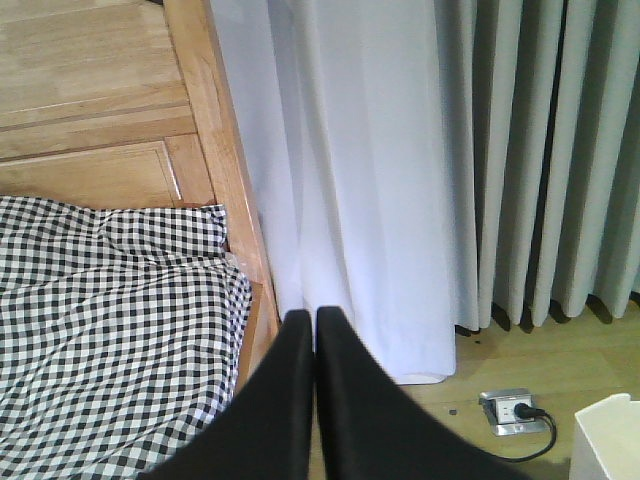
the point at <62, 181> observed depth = 95.0 centimetres
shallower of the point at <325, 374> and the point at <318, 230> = the point at <325, 374>
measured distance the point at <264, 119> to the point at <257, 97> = 4.6 centimetres
